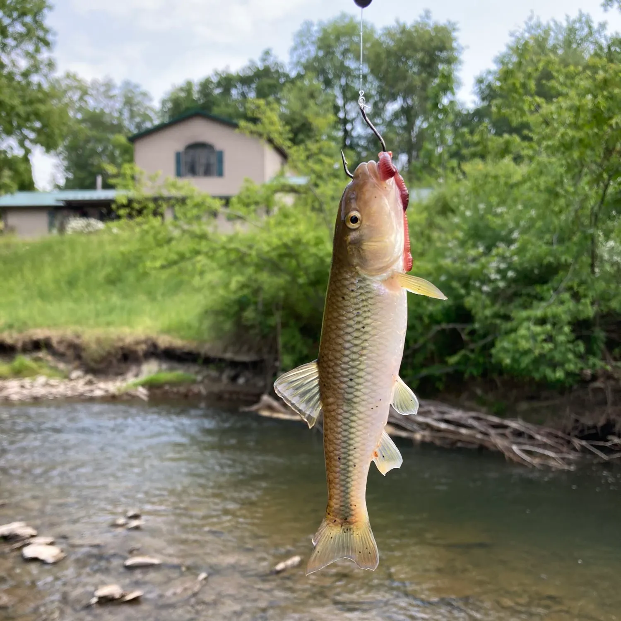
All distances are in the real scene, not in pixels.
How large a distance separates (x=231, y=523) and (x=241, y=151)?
23511 mm

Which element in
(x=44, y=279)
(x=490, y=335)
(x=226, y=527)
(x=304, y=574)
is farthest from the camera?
(x=44, y=279)

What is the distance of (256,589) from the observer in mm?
6277

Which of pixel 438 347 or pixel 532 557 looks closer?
pixel 532 557

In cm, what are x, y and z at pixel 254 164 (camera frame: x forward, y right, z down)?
(2898, -265, -687)

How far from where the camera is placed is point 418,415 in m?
11.9

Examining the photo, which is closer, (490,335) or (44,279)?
(490,335)

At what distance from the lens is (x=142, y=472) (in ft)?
32.8

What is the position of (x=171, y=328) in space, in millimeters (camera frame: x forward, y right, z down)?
(18656, -4218, 547)

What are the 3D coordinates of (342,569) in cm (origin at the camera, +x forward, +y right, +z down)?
(698, 36, 294)

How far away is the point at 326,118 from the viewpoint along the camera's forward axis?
14281 mm

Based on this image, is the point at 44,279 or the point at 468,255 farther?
the point at 44,279

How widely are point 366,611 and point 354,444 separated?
4.70 m

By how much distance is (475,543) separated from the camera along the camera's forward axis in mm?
7570

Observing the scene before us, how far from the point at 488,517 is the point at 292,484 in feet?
9.71

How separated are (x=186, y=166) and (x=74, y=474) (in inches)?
864

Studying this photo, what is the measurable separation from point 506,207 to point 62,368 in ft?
43.3

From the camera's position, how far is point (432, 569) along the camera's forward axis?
684 centimetres

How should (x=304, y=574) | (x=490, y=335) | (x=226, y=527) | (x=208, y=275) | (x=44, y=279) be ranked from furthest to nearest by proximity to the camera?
(x=44, y=279)
(x=208, y=275)
(x=490, y=335)
(x=226, y=527)
(x=304, y=574)

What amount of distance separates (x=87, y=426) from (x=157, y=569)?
6.76m

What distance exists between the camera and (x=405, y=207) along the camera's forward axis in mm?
1791

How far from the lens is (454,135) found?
16.2 m

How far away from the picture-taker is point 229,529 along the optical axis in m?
7.78
